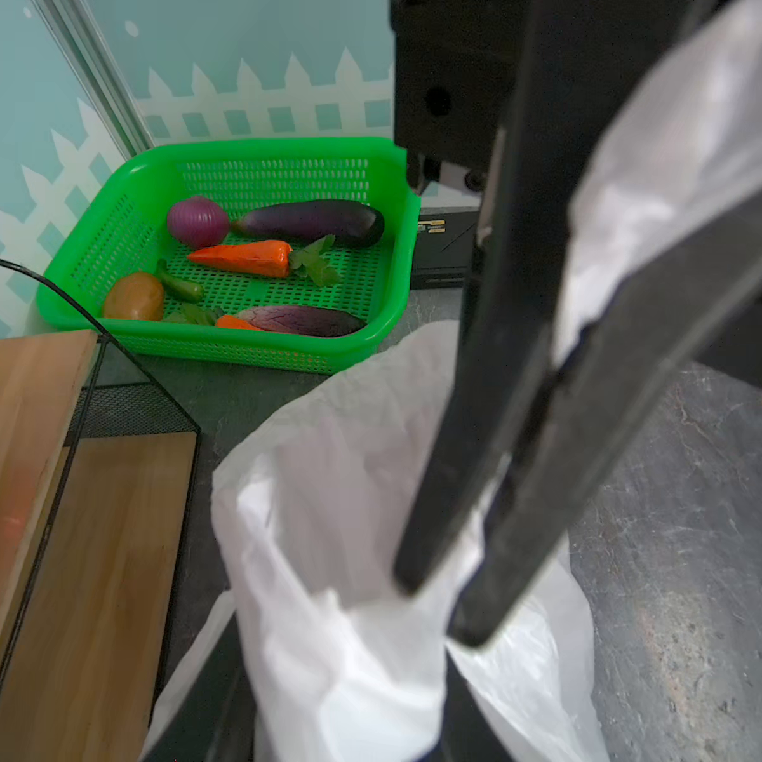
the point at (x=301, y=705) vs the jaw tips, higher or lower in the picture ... lower
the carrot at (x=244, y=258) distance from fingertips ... 44.7 cm
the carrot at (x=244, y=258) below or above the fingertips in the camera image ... above
